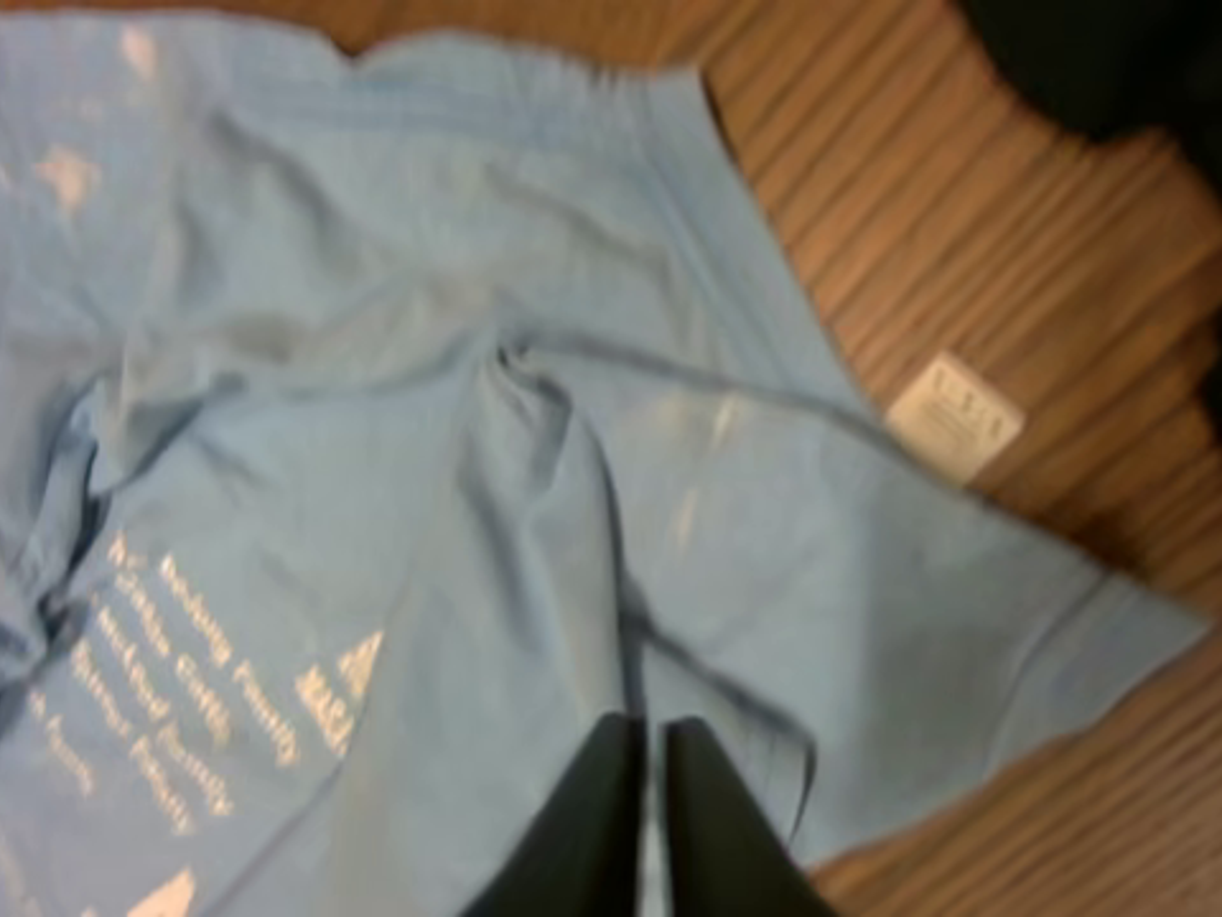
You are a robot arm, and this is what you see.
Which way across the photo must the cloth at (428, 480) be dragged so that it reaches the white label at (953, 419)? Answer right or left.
right
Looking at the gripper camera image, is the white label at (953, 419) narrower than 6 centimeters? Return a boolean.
true
